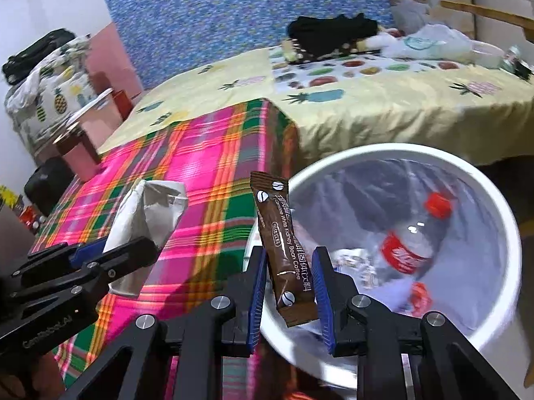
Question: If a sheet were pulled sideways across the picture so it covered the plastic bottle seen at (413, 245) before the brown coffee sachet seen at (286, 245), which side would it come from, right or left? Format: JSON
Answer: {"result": "right"}

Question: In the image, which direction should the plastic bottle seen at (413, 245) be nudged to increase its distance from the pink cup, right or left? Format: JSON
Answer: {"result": "right"}

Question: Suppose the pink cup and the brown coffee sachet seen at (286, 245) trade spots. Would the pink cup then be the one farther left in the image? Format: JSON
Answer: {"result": "no"}

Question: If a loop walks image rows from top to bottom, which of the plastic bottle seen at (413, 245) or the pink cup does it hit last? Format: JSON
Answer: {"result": "the plastic bottle"}

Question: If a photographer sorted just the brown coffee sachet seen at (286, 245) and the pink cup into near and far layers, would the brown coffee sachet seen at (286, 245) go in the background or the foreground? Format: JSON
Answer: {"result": "the foreground"}

